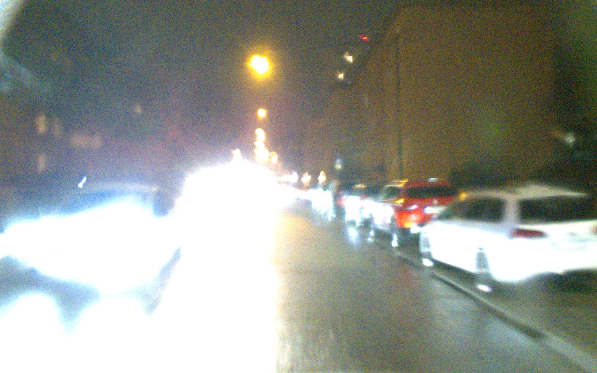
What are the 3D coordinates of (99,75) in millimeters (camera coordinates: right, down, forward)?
(-9631, -5134, 25055)

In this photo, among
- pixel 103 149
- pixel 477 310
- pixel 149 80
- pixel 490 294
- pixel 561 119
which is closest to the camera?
pixel 477 310

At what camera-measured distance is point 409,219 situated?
41.1 feet

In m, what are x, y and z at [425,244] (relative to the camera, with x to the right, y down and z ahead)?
(2.57, 1.11, 10.37)

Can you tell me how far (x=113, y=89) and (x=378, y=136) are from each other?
34.7 meters

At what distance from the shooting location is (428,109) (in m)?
42.1

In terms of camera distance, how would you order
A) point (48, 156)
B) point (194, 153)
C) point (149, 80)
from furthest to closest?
point (194, 153)
point (48, 156)
point (149, 80)

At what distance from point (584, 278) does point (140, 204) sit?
247 inches

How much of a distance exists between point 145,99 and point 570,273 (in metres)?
21.3

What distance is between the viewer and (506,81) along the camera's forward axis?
42124 millimetres

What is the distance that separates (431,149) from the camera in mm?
42220

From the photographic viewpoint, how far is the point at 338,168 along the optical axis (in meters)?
38.9

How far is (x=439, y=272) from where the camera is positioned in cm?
927

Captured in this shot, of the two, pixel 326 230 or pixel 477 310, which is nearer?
pixel 477 310

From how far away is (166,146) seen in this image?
171 ft

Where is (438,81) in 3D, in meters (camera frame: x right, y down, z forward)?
(11.50, -8.24, 42.06)

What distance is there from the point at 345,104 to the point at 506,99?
3893 cm

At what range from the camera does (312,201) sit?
39.5m

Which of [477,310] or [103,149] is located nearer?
[477,310]

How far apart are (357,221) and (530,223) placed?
12.4 meters

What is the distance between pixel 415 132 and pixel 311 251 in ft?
105

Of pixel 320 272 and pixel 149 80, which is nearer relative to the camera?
pixel 320 272

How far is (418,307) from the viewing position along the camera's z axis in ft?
22.0
